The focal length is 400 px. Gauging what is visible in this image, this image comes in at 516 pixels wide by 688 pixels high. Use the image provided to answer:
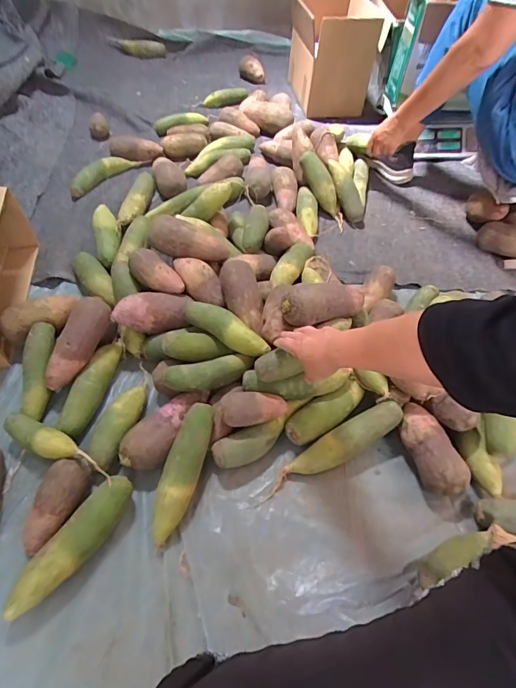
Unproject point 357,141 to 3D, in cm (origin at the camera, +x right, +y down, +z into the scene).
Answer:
(29.7, -60.3, 119.8)

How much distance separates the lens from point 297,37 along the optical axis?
1.488 m

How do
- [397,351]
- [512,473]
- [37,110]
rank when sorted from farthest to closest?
[37,110] > [512,473] > [397,351]

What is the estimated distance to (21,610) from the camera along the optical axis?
1.768ft

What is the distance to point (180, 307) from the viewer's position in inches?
31.48

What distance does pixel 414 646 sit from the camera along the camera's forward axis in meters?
0.263

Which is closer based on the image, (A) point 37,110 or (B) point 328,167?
(B) point 328,167

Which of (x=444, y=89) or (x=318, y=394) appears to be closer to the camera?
(x=318, y=394)

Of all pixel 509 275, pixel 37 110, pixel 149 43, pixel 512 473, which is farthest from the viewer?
pixel 149 43

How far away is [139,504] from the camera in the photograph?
0.660 m

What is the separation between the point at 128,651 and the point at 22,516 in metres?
0.268

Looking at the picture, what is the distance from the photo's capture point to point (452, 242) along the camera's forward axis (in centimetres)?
107.2

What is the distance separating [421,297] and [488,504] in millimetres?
425

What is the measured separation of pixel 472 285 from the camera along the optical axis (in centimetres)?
96.3

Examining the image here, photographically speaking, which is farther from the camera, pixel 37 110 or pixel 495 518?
pixel 37 110

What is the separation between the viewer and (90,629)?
0.560m

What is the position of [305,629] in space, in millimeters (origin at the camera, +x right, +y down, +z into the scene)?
(68, 406, 571)

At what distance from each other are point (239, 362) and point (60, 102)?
1327mm

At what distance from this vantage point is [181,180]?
3.638 feet

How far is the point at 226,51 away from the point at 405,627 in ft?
6.999

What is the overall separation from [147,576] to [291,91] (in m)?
1.724

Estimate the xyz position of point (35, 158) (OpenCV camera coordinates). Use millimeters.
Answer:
(-683, -571, 1235)

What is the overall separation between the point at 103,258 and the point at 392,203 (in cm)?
81.2
